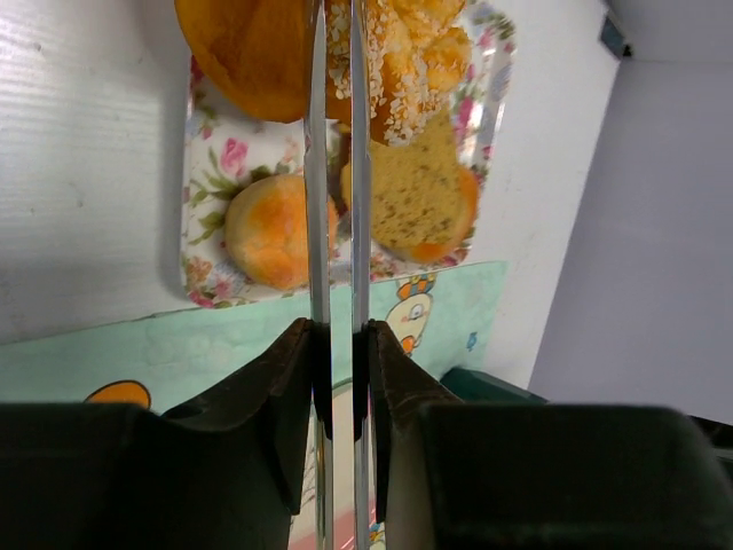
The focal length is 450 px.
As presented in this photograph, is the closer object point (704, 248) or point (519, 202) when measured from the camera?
point (519, 202)

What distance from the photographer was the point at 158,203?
0.713 feet

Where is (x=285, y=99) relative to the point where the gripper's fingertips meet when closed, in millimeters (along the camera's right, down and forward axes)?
(-24, -90, 32)

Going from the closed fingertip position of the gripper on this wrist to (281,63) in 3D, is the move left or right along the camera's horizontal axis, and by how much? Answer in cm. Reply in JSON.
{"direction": "left", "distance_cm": 2.3}

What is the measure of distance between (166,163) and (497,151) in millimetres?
342

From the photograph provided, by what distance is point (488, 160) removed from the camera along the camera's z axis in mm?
415

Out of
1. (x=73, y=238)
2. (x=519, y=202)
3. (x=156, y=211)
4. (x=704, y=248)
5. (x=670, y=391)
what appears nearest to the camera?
(x=73, y=238)

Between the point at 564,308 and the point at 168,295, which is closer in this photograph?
the point at 168,295

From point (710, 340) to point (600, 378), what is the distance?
17.0 cm

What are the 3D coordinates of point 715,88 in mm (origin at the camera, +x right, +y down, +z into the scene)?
(505, -269, 629)

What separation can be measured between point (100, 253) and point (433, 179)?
198 millimetres

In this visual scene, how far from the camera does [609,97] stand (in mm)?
710

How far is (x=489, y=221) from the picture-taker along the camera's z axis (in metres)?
0.487

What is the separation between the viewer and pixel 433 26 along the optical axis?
0.572 feet

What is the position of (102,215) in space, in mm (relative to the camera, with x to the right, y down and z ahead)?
(-115, -28, 201)

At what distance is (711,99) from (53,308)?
81.8cm

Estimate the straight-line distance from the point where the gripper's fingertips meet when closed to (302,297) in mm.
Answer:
163

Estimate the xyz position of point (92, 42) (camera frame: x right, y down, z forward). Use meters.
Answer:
(-0.107, -0.095, 0.179)

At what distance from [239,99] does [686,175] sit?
721 millimetres

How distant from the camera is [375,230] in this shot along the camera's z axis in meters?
0.287

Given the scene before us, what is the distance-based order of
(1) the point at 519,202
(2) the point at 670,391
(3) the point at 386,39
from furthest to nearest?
(2) the point at 670,391 → (1) the point at 519,202 → (3) the point at 386,39

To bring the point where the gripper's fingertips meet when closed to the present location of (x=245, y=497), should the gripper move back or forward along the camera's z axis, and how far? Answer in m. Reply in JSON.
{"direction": "back", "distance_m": 0.097}

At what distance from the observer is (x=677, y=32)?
58.3 centimetres

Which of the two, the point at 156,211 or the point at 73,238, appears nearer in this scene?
the point at 73,238

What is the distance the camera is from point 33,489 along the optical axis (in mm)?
30

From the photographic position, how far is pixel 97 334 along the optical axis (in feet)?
0.703

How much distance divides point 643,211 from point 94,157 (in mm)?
760
